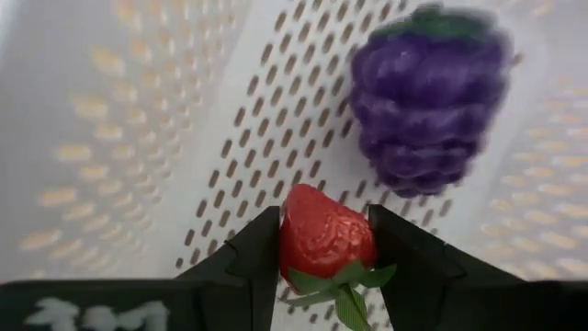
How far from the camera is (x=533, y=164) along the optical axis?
0.138 metres

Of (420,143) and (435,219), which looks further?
(435,219)

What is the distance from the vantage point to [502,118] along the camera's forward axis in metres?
0.134

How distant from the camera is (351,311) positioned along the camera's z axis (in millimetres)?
89

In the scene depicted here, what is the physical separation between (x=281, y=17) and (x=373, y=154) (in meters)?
0.071

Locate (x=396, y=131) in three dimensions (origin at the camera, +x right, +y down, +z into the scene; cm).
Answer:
(3.2, -1.1, 9.5)

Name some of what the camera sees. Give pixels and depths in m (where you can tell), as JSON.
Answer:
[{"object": "red strawberry", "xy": [327, 233], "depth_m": 0.087}, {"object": "white tupperware", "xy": [138, 119]}]

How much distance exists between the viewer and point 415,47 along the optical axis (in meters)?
0.086

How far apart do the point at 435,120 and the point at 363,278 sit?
0.052 metres

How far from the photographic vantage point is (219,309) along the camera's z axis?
0.042 meters

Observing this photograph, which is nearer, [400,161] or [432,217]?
[400,161]

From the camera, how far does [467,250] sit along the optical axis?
0.140 metres

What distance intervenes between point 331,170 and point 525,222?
9.7 cm

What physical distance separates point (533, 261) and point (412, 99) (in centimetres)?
11.6

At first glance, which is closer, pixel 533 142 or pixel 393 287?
pixel 393 287

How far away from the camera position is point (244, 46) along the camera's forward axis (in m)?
0.127

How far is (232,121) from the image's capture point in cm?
13.0

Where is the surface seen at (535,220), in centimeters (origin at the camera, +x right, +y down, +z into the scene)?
(11.5, 2.5, 14.1)
